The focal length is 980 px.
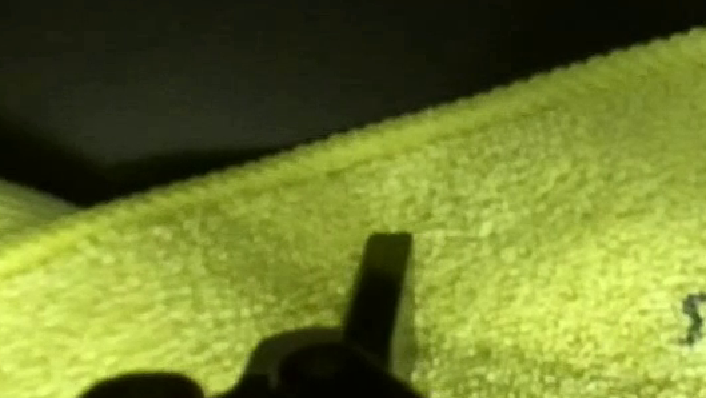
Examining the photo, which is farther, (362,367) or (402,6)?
(402,6)

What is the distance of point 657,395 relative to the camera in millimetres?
161

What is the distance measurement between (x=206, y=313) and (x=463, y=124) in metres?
0.053

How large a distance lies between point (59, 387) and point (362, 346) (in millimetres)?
70

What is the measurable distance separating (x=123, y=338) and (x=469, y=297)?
0.189 feet

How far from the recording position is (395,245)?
151mm

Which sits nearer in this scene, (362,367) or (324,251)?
(362,367)

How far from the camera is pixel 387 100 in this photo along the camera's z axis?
0.161 meters

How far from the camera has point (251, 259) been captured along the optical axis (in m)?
0.167

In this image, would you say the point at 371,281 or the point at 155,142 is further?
the point at 155,142

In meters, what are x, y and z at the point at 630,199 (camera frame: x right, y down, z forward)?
(0.045, 0.000, 0.155)

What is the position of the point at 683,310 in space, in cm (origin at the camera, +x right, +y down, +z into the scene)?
(5.5, 1.9, 15.7)

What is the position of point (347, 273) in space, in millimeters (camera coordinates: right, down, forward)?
(-1, 12, 165)

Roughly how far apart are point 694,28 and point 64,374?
4.64 inches

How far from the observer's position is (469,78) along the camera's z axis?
0.517 feet

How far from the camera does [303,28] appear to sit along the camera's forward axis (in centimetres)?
16.1

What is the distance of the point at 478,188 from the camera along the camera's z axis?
0.159 metres

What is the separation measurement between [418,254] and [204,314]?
37mm

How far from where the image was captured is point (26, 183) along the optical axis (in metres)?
0.180

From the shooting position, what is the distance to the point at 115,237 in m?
0.168
